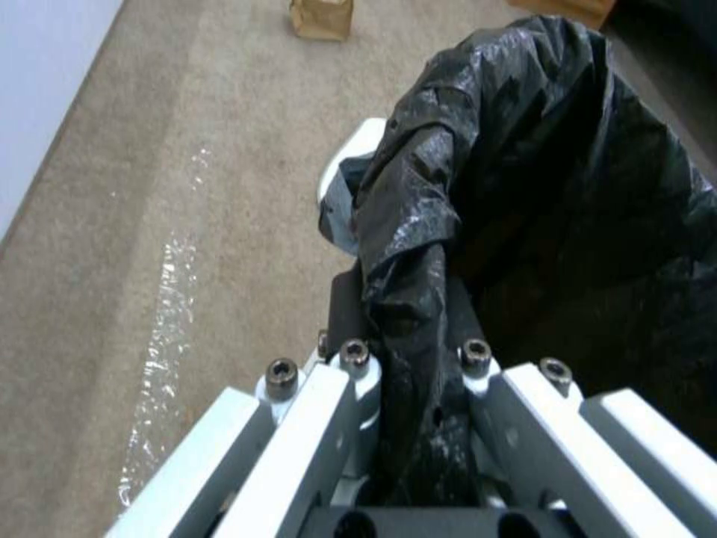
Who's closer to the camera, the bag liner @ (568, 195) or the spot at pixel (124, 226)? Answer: It's the bag liner @ (568, 195).
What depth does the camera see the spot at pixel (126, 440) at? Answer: Approximately 40.6 cm.
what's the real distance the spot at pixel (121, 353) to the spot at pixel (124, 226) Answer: Estimated: 15.4 cm.
